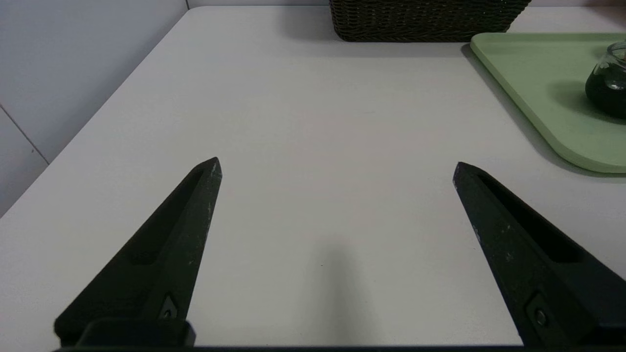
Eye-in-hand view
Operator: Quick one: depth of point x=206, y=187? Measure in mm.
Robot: 107mm
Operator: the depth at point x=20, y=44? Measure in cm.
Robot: 25.3cm
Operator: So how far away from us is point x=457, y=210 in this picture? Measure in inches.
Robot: 8.9in
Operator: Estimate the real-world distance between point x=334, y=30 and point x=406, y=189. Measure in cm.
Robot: 32.8cm
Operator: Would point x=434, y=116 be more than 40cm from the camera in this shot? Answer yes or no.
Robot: no
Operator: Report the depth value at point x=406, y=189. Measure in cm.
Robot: 23.9cm
